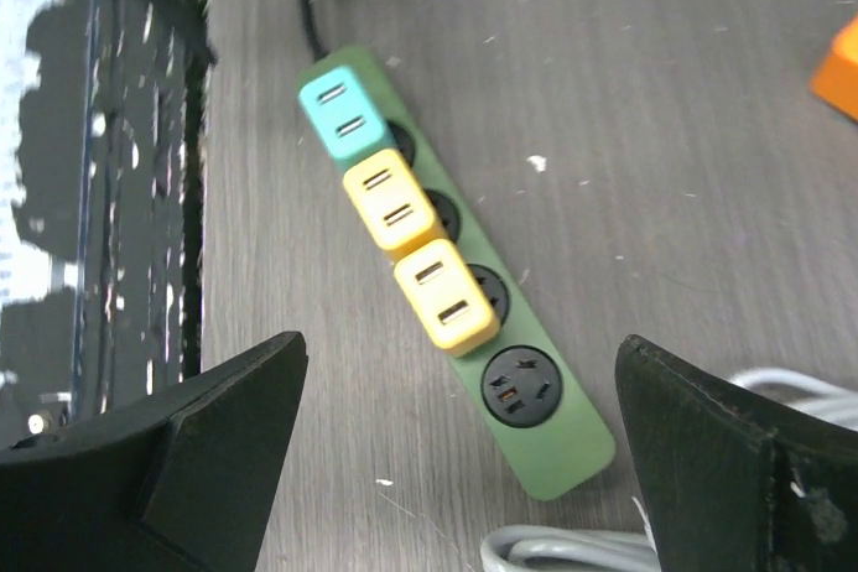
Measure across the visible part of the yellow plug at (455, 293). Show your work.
Physical span ≈ 2.5 cm
Opposite edges: (418, 315), (476, 281)
Span in pixels = √((476 − 418)² + (315 − 281)²) = 67 px
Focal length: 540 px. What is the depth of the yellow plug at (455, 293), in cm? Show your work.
Distance from the camera = focal length × physical span / span in pixels = 540 × 2.5 / 67 = 20.1 cm
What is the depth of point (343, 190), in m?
0.298
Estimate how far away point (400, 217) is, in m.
0.212
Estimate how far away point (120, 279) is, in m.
0.297
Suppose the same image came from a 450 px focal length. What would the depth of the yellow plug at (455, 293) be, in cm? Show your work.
Distance from the camera = focal length × physical span / span in pixels = 450 × 2.5 / 67 = 16.8 cm
